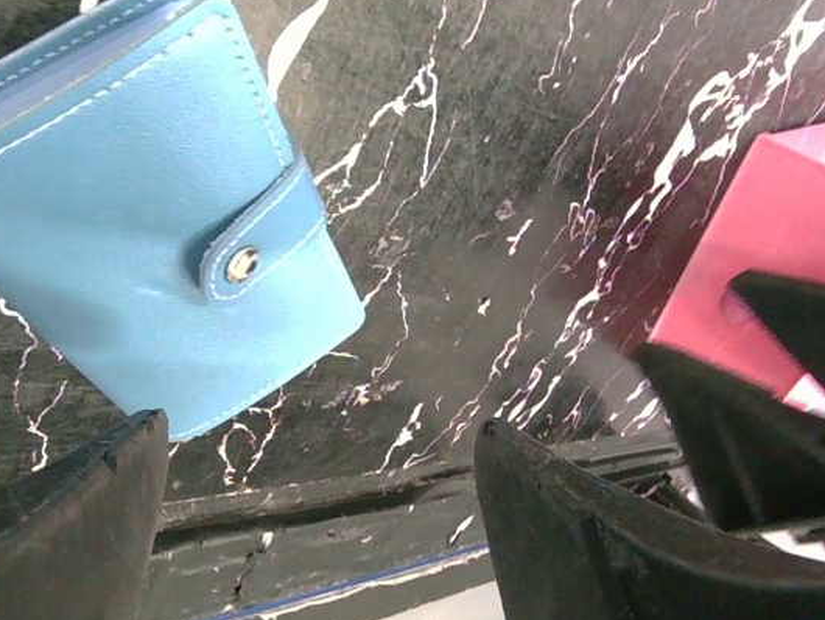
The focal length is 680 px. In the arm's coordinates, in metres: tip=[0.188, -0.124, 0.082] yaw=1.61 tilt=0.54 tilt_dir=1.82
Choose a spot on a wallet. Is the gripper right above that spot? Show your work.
Wallet: pixel (100, 169)
Where the gripper would land: (243, 325)
Offset right in the picture ≈ -0.025 m
Offset up in the picture ≈ 0.051 m
Picture right, in the arm's axes = (cos(yaw), sin(yaw)) = (cos(1.61), sin(1.61)) = (-0.039, 0.999)
Picture up, in the arm's axes = (-sin(yaw), cos(yaw)) = (-0.999, -0.039)
Move = offset right × picture right + offset up × picture up = -0.025 × (-0.039, 0.999) + 0.051 × (-0.999, -0.039) = (-0.050, -0.027) m
New position = tip + move = (0.188, -0.124) + (-0.050, -0.027) = (0.138, -0.151) m
Length of the move = √((-0.050)² + (-0.027)²) = 0.057 m
Lined up (within 0.02 m)? 0.057 ≥ 0.02, so no
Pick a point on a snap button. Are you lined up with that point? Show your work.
Snap button: pixel (242, 264)
Where the gripper would land: (243, 325)
Offset right in the picture ≈ 0.000 m
Offset up in the picture ≈ 0.022 m
Picture right, in the arm's axes = (cos(yaw), sin(yaw)) = (cos(1.61), sin(1.61)) = (-0.039, 0.999)
Picture up, in the arm's axes = (-sin(yaw), cos(yaw)) = (-0.999, -0.039)
Move = offset right × picture right + offset up × picture up = 0.000 × (-0.039, 0.999) + 0.022 × (-0.999, -0.039) = (-0.022, -0.001) m
New position = tip + move = (0.188, -0.124) + (-0.022, -0.001) = (0.166, -0.125) m
Length of the move = √((-0.022)² + (-0.001)²) = 0.022 m
Lined up (within 0.02 m)? 0.022 ≥ 0.02, so no
